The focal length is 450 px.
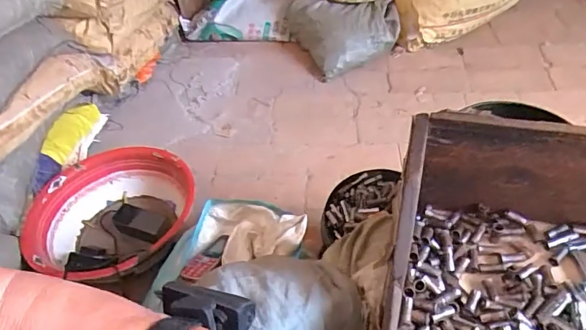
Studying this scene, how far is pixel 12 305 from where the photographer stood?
31.1 cm

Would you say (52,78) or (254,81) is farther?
(254,81)

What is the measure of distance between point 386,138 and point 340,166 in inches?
5.79

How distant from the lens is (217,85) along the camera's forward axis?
4.831 feet

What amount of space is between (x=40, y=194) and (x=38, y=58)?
12.53 inches

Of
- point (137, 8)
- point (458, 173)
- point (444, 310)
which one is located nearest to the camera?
point (444, 310)

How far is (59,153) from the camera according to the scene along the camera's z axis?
43.68 inches

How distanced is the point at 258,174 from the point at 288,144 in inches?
5.82

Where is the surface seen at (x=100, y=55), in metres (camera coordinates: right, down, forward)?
(-0.535, -0.304, 1.244)

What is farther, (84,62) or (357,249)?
(84,62)

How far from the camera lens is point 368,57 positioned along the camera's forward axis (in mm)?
1503

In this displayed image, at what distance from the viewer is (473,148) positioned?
46.2 centimetres

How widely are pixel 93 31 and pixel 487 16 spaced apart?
4.341ft

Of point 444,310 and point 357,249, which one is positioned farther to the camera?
point 357,249

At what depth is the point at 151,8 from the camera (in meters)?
1.435

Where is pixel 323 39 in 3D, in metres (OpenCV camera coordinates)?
(0.102, -0.418, 1.496)

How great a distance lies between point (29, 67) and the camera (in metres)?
0.980

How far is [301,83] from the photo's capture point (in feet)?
4.954

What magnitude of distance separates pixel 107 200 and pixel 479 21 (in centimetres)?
138.6

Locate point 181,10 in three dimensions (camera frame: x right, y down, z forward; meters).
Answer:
(-0.401, -0.556, 1.612)

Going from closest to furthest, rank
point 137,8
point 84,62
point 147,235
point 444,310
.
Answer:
point 444,310
point 147,235
point 84,62
point 137,8

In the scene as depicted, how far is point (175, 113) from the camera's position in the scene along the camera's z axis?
1.378 m

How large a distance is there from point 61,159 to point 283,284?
87.2 centimetres
